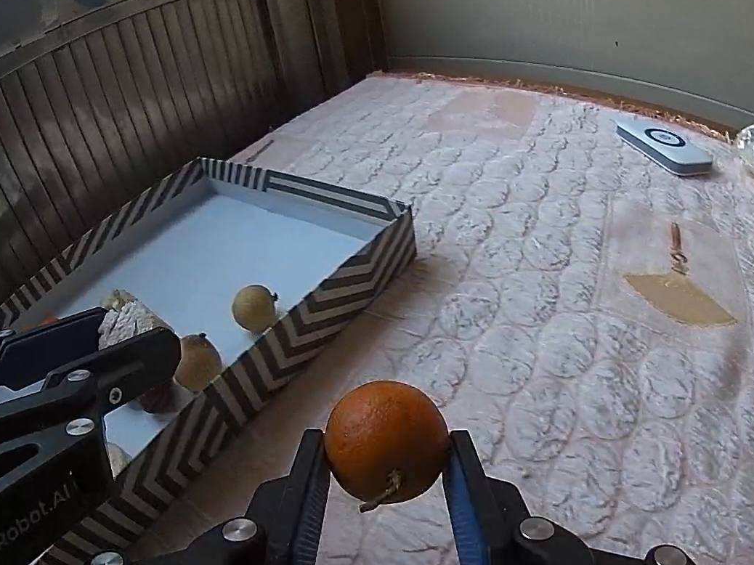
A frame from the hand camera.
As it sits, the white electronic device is 1.8 centimeters tall.
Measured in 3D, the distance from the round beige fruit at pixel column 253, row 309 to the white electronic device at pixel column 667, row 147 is 37.1 centimeters.
